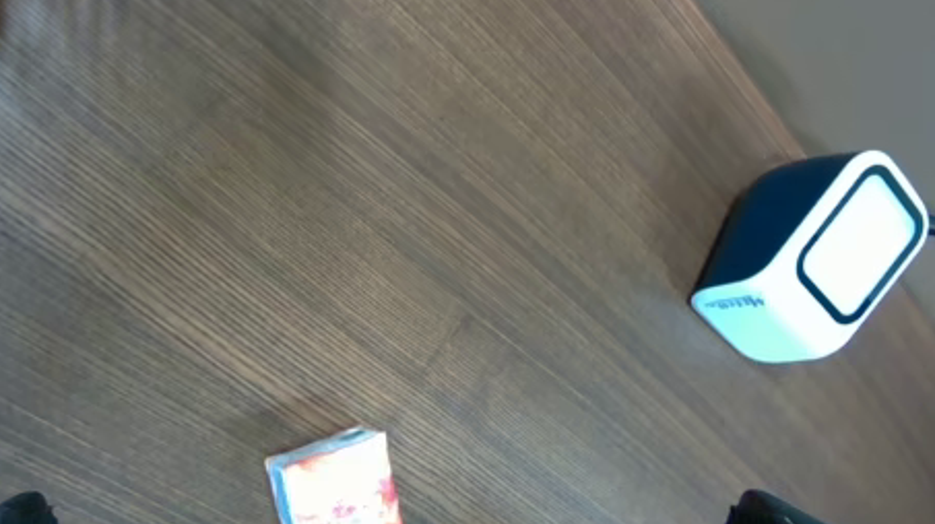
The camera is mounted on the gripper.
Q1. If the camera stays put, does the white barcode scanner need to go right or left to end up horizontally centred?
a: left b: right
A1. a

Q2. Is the white barcode scanner too wide to fit between gripper fingers opened all the way to 4.8 cm?
a: Yes b: No
A2. a

